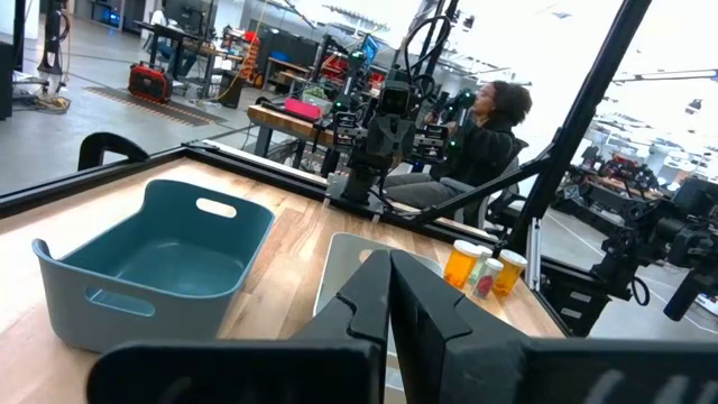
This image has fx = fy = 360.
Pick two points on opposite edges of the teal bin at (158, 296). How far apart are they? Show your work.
Real size: about 21.0 cm
Edges: (41, 274), (256, 252)
Size in the image = sqrt((256 - 41)^2 + (274 - 252)^2) = 216 px
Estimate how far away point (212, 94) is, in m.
5.471
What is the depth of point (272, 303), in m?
0.405
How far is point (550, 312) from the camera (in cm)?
61.8
